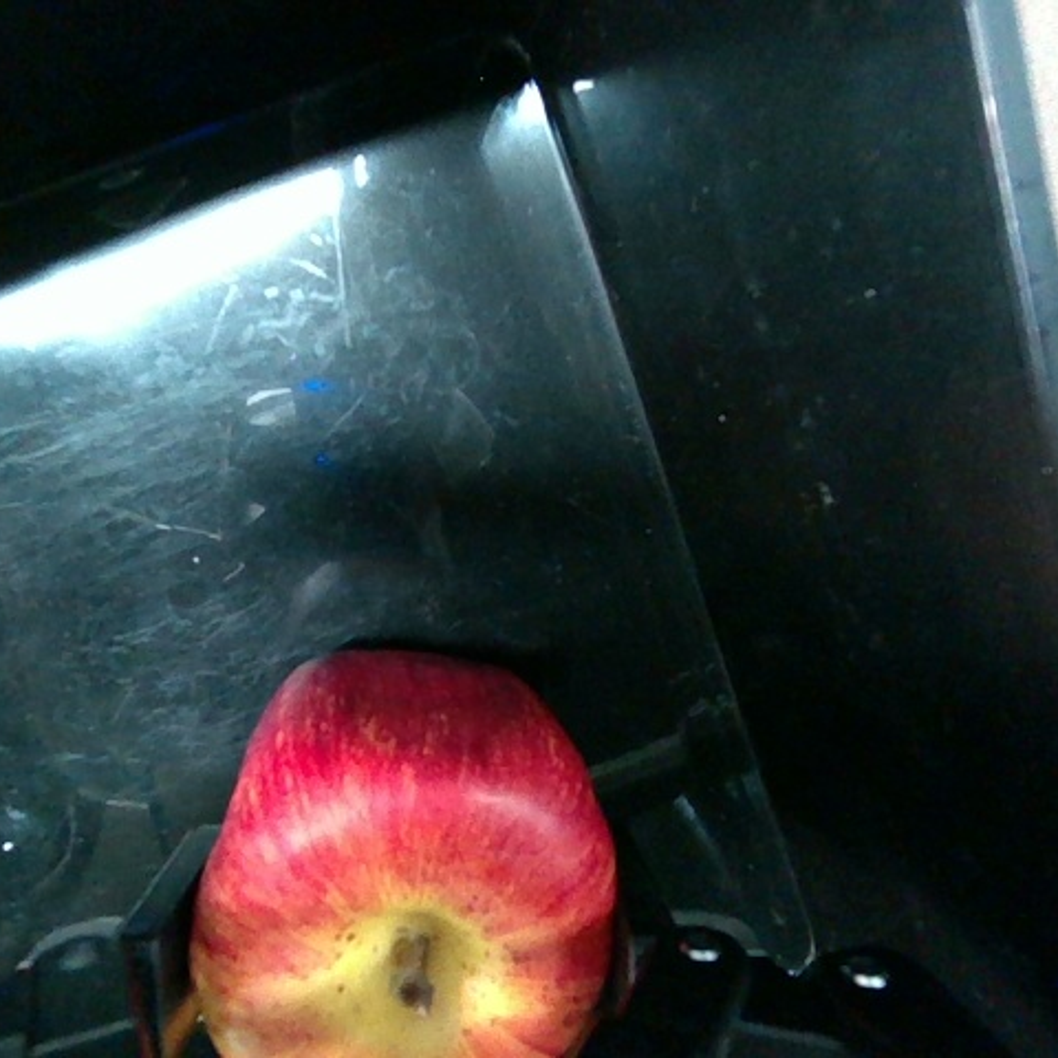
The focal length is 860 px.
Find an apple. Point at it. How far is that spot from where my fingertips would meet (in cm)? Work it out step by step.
Where the fingertips would meet: pixel (411, 861), depth: about 16.4 cm
Apple: pixel (406, 887), depth: about 11.5 cm
Forward = object depth - fingertip depth = 11.5 - 16.4 = -4.9 cm
Right of the fingertips: about 0.2 cm
Down from the fingertips: about -1.5 cm
Distance = sqrt(forward^2 + right^2 + down^2) = sqrt((-4.9)^2 + 0.2^2 + (-1.5)^2) = 5.1 cm
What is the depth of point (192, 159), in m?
0.152
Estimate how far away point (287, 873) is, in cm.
11.4
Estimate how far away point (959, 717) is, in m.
0.108
